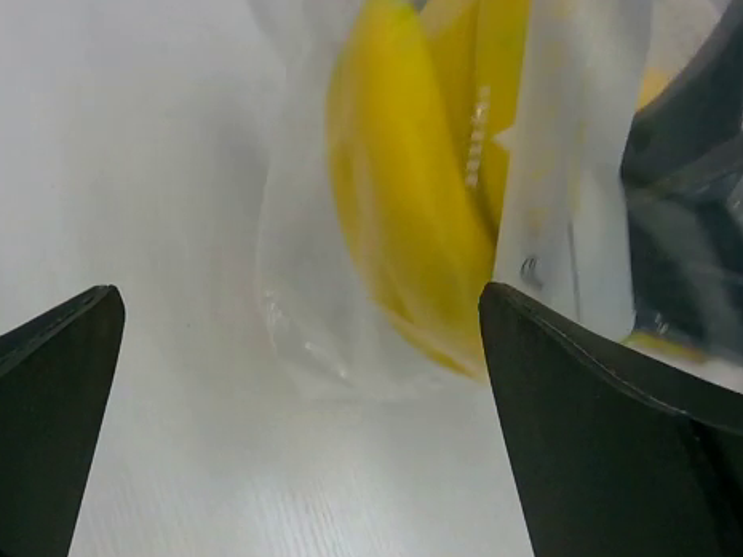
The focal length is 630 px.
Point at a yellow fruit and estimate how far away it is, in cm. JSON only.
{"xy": [422, 248], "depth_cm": 20.6}
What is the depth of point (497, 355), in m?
0.137
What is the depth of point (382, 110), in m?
0.212
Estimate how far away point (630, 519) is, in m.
0.080
